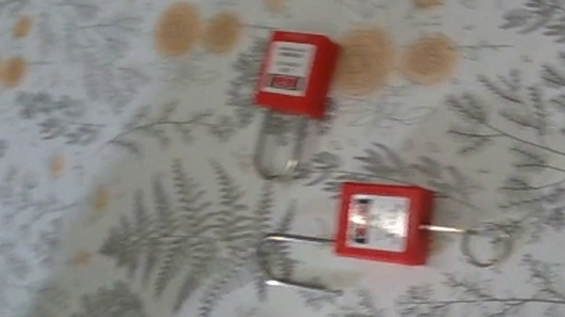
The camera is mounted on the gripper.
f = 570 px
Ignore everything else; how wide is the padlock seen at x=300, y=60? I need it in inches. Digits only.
1.6
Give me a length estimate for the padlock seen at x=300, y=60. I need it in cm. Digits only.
8.7
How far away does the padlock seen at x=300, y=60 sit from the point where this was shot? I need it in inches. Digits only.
12.6
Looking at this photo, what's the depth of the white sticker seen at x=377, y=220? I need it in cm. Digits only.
28.4
